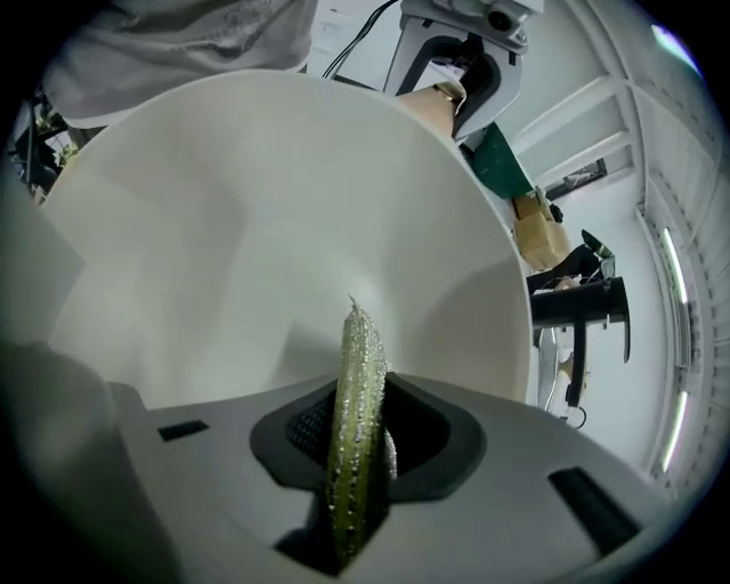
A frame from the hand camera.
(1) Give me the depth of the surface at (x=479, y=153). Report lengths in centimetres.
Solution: I'd estimate 185.9 centimetres.
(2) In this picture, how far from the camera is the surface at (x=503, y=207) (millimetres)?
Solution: I'd estimate 2116 millimetres.
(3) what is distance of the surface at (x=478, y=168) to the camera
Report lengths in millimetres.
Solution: About 1934 millimetres from the camera.
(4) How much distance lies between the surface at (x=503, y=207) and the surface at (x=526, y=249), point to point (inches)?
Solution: Estimated: 29.4 inches.
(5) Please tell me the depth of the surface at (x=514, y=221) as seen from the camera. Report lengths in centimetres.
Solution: Maybe 212.3 centimetres.
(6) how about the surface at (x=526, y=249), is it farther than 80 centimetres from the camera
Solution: Yes.
